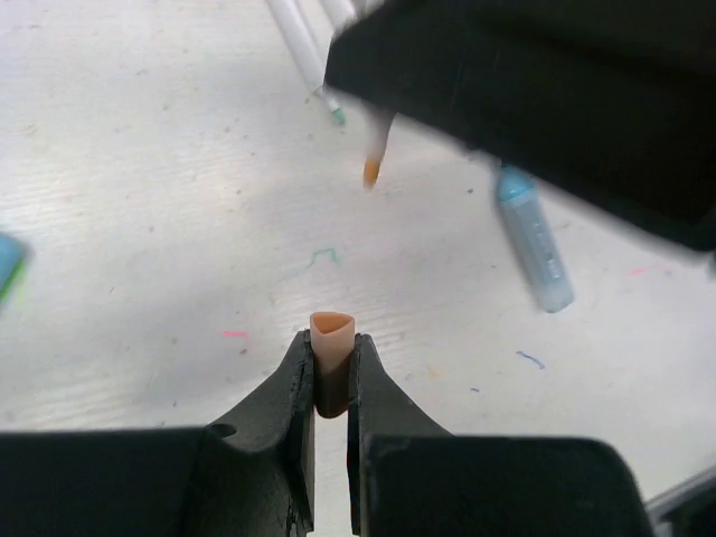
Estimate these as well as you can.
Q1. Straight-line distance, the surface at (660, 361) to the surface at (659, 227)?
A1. I get 0.311m.

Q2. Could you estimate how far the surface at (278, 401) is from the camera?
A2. Somewhere near 0.091m.

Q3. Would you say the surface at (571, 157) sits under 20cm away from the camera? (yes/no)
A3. Yes.

